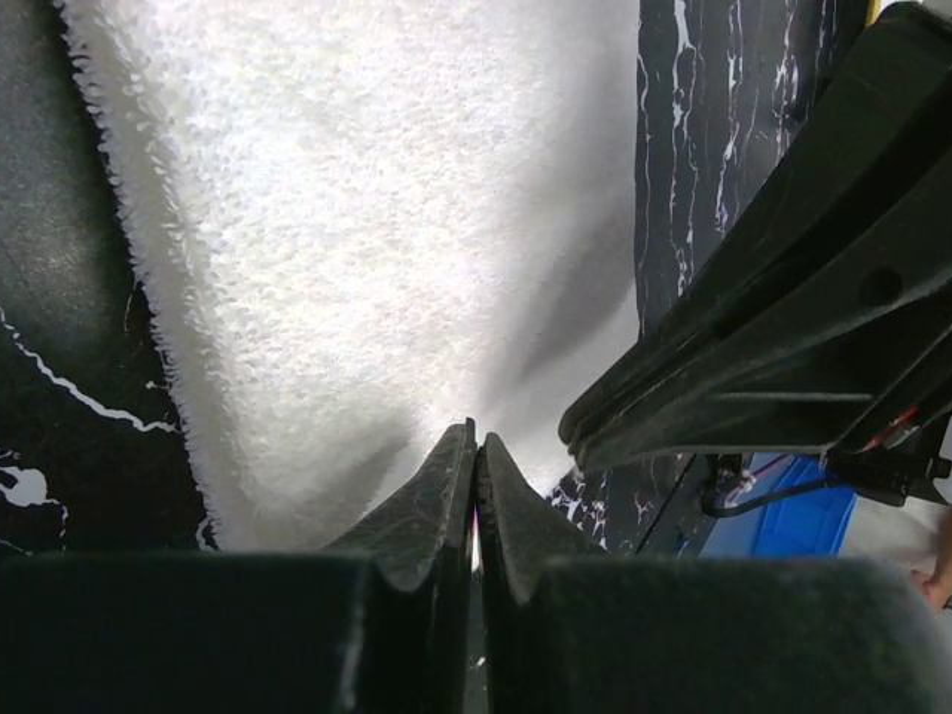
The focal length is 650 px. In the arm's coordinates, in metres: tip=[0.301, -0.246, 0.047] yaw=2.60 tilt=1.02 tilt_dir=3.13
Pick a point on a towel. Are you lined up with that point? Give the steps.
Towel: pixel (369, 222)
Going straight down, the gripper lands at: (395, 414)
Gap right in the picture ≈ -0.004 m
Gap up in the picture ≈ 0.049 m
Picture right, in the arm's axes = (cos(yaw), sin(yaw)) = (cos(2.60), sin(2.60)) = (-0.857, 0.516)
Picture up, in the arm's axes = (-sin(yaw), cos(yaw)) = (-0.516, -0.857)
Move = gap right × picture right + gap up × picture up = -0.004 × (-0.857, 0.516) + 0.049 × (-0.516, -0.857) = (-0.022, -0.044) m
New position = tip + move = (0.301, -0.246) + (-0.022, -0.044) = (0.279, -0.290) m
Distance to move = √((-0.022)² + (-0.044)²) = 0.049 m
Lined up (within 0.02 m)? 0.049 ≥ 0.02, so no
